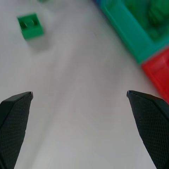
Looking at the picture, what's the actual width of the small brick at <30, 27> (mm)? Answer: ~32 millimetres.
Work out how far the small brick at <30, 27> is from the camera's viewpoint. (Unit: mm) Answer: ~226 millimetres.
